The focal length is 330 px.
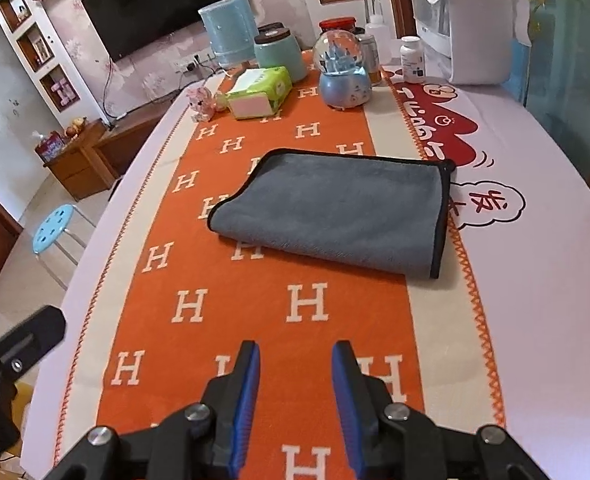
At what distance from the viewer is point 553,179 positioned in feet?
1.194

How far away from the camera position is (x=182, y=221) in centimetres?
49.7

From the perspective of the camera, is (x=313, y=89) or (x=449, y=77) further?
(x=313, y=89)

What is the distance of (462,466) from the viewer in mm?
59

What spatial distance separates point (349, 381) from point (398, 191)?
1.131ft

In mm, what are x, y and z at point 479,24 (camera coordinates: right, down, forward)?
(346, -419, 443)

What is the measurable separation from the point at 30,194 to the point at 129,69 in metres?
1.950

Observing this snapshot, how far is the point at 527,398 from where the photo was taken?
214mm

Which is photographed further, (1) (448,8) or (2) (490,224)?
(1) (448,8)

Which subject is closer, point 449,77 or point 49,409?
point 49,409

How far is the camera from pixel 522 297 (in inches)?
10.95

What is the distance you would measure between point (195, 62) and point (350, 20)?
115.2 cm

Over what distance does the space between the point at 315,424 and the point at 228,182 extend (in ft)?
1.298

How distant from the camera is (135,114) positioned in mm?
2209

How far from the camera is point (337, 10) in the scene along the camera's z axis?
66.16 inches

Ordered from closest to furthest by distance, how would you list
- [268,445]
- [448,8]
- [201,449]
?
[201,449], [268,445], [448,8]

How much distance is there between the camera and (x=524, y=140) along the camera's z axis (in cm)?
43.0

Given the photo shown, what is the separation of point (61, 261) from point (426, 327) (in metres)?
2.365

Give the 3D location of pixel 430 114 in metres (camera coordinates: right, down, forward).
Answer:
(0.246, -0.233, 0.526)

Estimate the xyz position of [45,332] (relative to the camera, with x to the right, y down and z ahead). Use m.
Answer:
(-0.111, 0.038, 0.108)

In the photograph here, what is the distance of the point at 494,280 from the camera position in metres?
0.301

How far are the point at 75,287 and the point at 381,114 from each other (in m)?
0.629

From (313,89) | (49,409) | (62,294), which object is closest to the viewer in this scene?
(49,409)
